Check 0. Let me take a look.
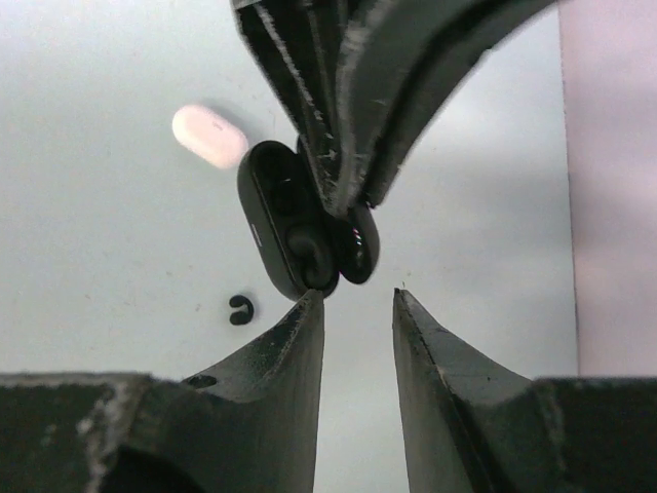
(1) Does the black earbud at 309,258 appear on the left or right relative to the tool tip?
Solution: left
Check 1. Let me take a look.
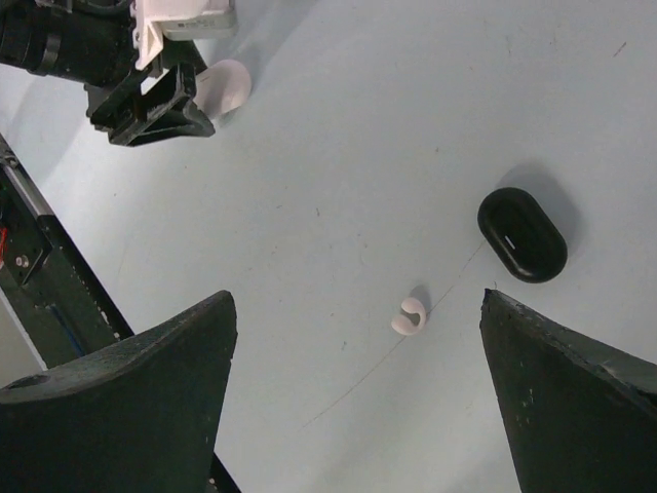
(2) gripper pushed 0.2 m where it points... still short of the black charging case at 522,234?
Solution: no
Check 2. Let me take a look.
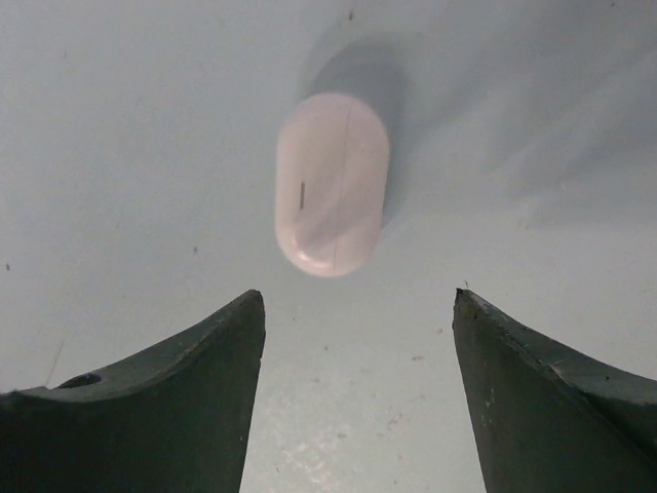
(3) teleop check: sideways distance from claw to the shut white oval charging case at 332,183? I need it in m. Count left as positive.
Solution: +0.010
